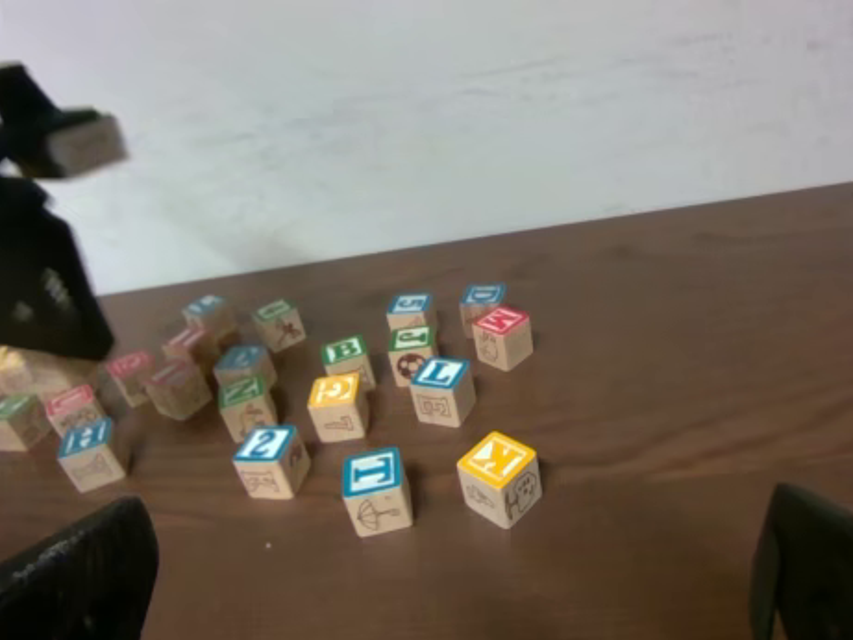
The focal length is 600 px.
The real-world width of the yellow block at (498, 455) is close to 2.7 cm.
